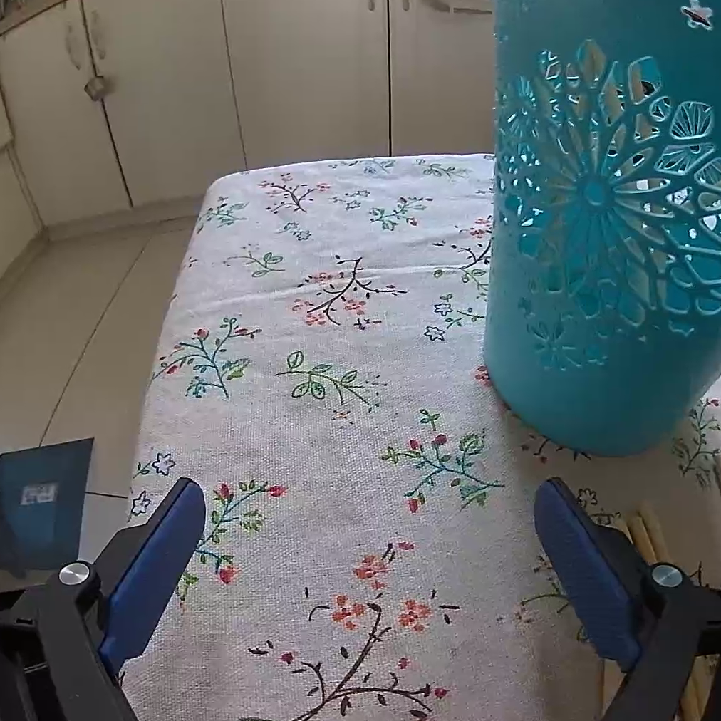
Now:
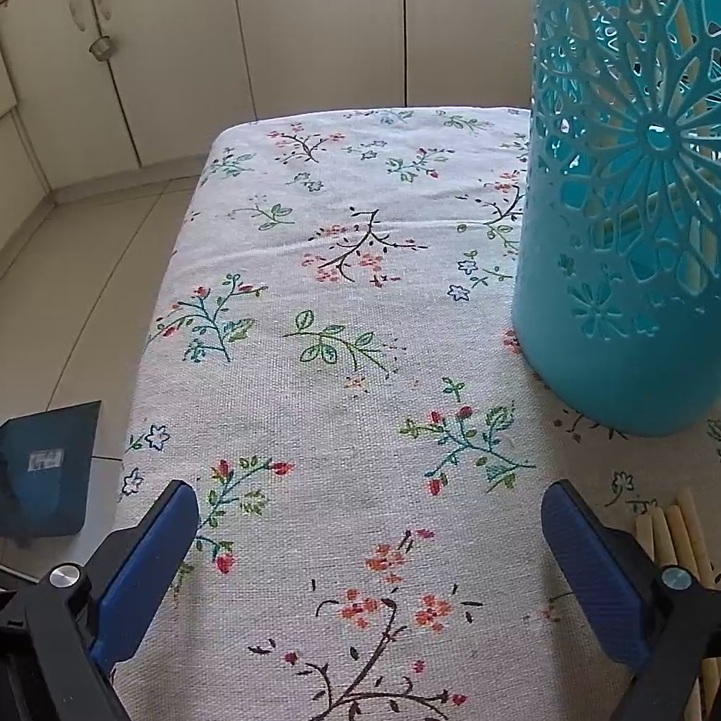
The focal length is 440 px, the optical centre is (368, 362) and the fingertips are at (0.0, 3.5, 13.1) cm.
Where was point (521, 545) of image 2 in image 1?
[493, 554]
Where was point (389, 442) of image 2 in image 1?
[372, 466]
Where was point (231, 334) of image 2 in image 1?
[229, 372]
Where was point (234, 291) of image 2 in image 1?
[231, 334]
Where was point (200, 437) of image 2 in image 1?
[202, 463]
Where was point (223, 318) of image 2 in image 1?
[221, 357]
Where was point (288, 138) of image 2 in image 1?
[278, 188]
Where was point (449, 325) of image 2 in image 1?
[426, 363]
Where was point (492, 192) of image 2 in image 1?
[467, 238]
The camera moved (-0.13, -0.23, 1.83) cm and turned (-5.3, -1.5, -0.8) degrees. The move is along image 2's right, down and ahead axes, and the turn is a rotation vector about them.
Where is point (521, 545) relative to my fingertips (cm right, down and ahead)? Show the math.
Same point in image 1: (493, 554)
Lens distortion: significant, but it mostly cancels in the depth
Corrected for the turn = (493, 554) rotated by (5.3, 1.5, 0.8) degrees = (499, 510)
Disparity in y = 510 - 545 = -35 px
Pixels from centre = 510 - 362 = 148 px
Depth = (focal length * move down - pixels from centre * move ahead) / disparity = (440 * (-0.23) - 148 * 1.83) / (-35) = (-101.2 - 270.84) / (-35) = -372.04 / (-35) = 10.6 cm
Right of the camera: about 4.1 cm
Down from the camera: about 4.9 cm
Offset = (right, down, depth) - fingertips = (4.1, 4.9, 10.6) - (0.0, 3.5, 13.1) = (4.1, 1.4, -2.5) cm
Between the fingers? maybe
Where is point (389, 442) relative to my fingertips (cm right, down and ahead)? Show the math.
Same point in image 1: (372, 466)
Lens distortion: too large to triangulate
Estimated depth: about 13.7 cm
Right of the camera = (x - centre x) * depth / focal length = (389 - 368) * 13.7 / 440 = 0.7 cm
Down from the camera = (y - centre y) * depth / focal length = (442 - 362) * 13.7 / 440 = 2.5 cm
Offset = (right, down, depth) - fingertips = (0.7, 2.5, 13.7) - (0.0, 3.5, 13.1) = (0.7, -1.0, 0.6) cm
Between the fingers? maybe
